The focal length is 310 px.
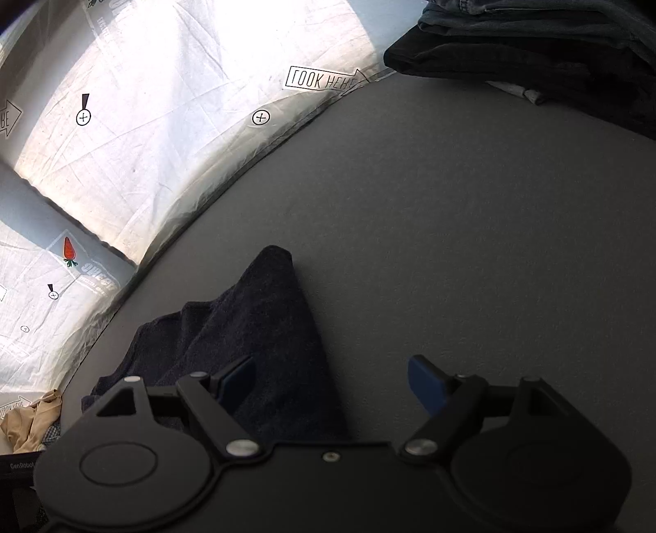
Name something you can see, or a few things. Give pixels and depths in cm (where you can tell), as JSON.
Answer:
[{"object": "white printed sheet", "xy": [163, 123], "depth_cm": 36.9}, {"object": "crumpled beige garment", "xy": [32, 422]}]

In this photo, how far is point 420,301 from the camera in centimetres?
18.9

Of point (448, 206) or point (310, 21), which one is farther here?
point (310, 21)

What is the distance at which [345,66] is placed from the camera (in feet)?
1.347

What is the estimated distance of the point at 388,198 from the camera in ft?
0.834

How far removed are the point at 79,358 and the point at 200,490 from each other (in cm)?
84.5

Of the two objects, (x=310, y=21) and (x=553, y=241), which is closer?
(x=553, y=241)

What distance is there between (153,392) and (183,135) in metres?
0.455

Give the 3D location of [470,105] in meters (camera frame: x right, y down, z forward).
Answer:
(0.144, -0.191, 0.263)

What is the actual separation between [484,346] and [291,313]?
0.115 metres

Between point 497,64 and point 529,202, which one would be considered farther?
point 497,64

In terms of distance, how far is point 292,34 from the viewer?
352 mm

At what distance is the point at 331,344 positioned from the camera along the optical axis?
20.9 cm

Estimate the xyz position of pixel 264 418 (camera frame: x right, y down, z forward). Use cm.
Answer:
(-3.9, 7.3, 15.4)

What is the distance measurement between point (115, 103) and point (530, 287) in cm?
53.9

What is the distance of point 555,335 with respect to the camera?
0.132 metres

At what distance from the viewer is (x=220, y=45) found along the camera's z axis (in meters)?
0.325

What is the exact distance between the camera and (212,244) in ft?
1.295
